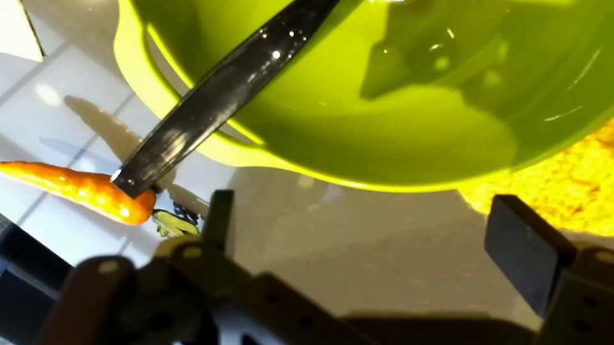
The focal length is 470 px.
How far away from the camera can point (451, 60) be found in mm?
227

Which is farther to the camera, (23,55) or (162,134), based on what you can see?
(23,55)

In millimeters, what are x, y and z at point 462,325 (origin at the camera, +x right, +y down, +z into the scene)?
(31, 30, 96)

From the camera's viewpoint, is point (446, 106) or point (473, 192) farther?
point (473, 192)

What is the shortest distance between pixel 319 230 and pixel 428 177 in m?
0.214

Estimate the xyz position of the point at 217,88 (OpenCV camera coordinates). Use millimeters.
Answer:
(-35, -33, 181)

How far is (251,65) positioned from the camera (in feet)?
0.593

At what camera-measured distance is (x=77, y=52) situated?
0.340 metres

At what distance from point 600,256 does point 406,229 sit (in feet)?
0.830

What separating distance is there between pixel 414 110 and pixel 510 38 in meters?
0.051

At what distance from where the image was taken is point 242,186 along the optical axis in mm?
398

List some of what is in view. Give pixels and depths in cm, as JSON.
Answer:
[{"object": "spoon", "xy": [250, 67], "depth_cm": 18.1}]

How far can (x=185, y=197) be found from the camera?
438 millimetres

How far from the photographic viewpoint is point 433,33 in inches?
8.97

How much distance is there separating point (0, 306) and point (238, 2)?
6.674 ft

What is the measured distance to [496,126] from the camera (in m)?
0.208

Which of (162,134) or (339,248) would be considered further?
(339,248)

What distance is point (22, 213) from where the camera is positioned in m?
0.570
